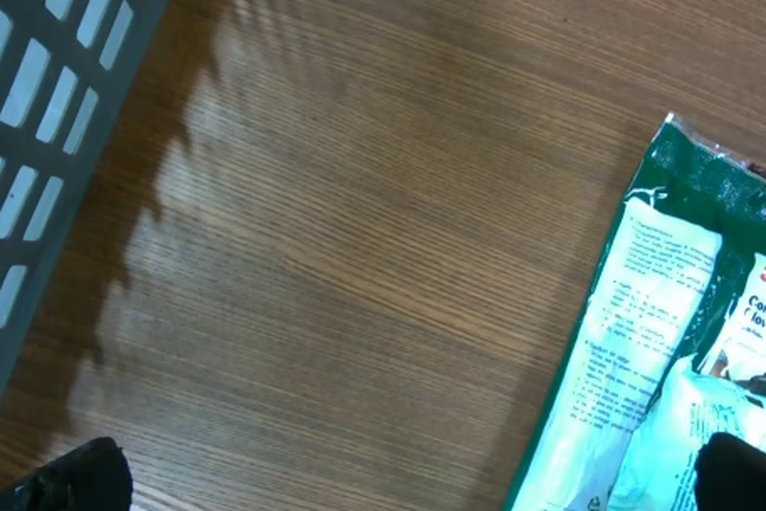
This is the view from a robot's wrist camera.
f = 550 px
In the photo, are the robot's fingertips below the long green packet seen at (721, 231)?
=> yes
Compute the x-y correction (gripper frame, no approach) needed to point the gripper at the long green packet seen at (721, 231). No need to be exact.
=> 16 cm right, 3 cm down
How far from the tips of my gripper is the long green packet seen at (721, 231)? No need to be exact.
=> 25 cm
